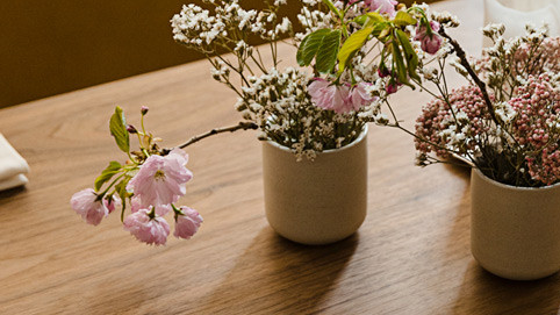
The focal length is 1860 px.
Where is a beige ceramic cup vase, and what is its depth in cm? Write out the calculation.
Pixel: (316, 192)
Opposite edges: (264, 202), (367, 180)
Size in pixels = sqrt((367 - 264)^2 + (202 - 180)^2) = 105 px
True size: about 9.1 cm
Distance from the camera = focal length * true size / size in pixels = 1860 * 9.1 / 105 = 161.2 cm
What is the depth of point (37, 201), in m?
1.709
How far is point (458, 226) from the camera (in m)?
1.663
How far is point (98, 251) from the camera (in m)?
1.636
